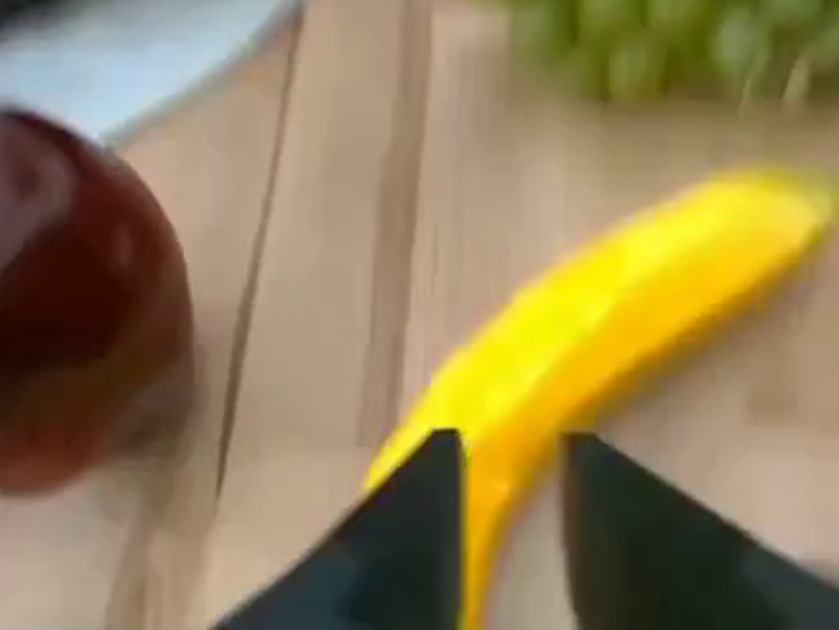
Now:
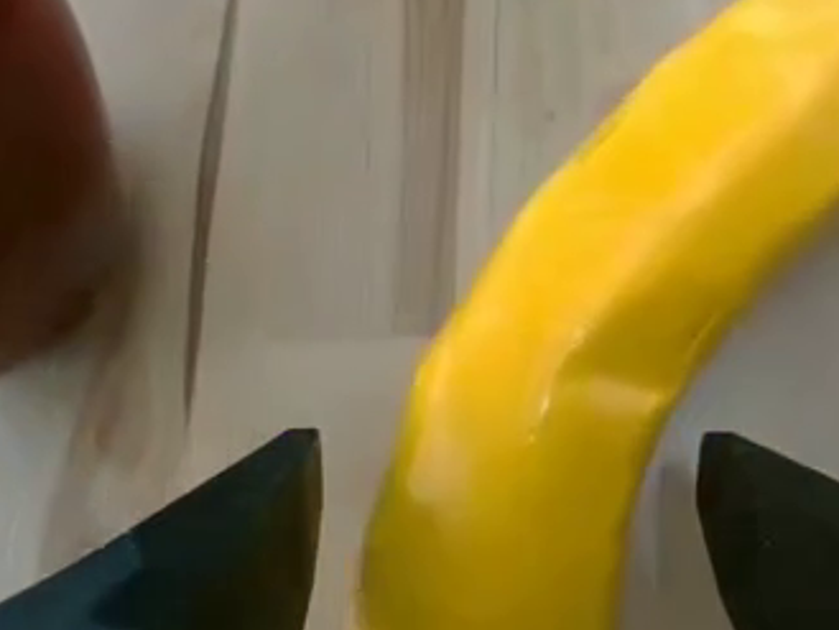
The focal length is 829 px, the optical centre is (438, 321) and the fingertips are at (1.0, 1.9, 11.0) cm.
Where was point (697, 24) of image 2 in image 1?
[551, 264]
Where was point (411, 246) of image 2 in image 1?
[371, 392]
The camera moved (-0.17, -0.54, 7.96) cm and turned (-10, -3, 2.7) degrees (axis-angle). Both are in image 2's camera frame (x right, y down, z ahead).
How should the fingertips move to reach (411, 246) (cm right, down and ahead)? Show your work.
Match in image 1: (371, 392)
Lens distortion: small
Corrected for the turn = (371, 392) rotated by (10, 3, -2.7) degrees = (415, 249)
Parallax in x = 415 - 411 = 4 px, too small to triangulate
Depth by eye ~ 14.0 cm
Right of the camera = (x - centre x) * depth / focal length = (411 - 438) * 14.0 / 829 = -0.5 cm
Down from the camera = (y - centre y) * depth / focal length = (246 - 321) * 14.0 / 829 = -1.3 cm
From the fingertips = (right, down, depth) - fingertips = (-0.5, -1.3, 14.0) - (1.0, 1.9, 11.0) = (-1.5, -3.2, 3.0) cm
Between the fingers? no
